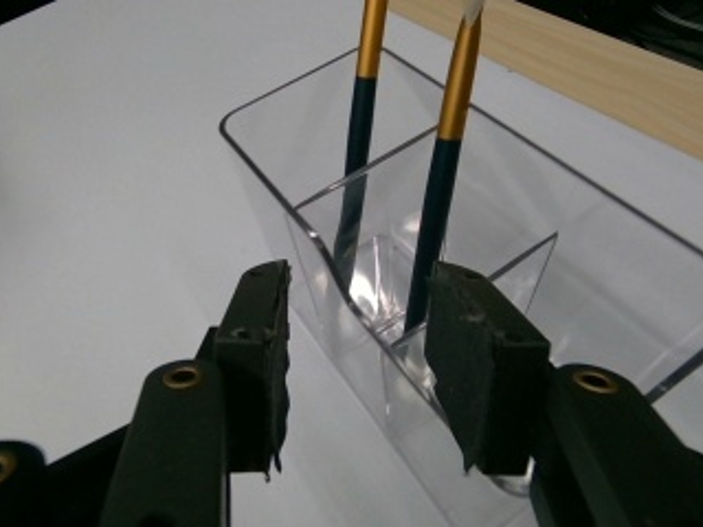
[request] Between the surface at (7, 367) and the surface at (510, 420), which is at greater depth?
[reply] surface at (7, 367)
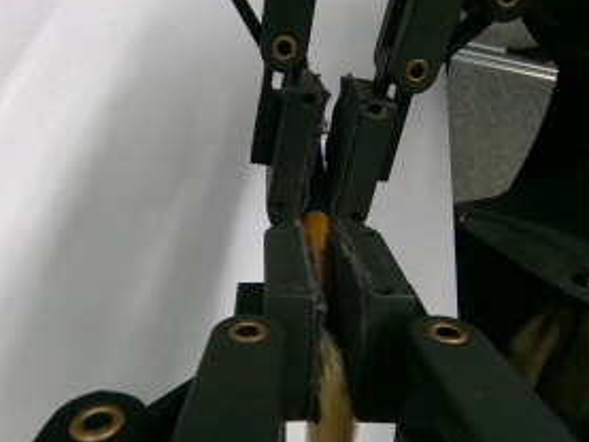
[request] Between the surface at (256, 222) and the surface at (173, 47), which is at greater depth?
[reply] surface at (173, 47)
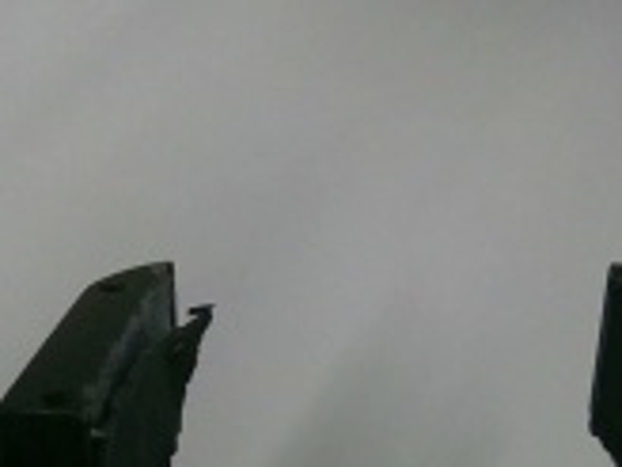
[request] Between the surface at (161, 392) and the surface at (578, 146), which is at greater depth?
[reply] surface at (578, 146)
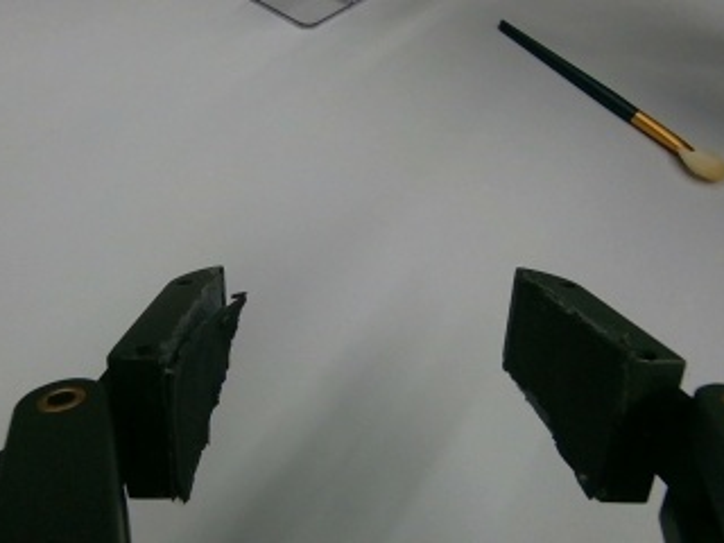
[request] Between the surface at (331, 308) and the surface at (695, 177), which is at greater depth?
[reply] surface at (695, 177)
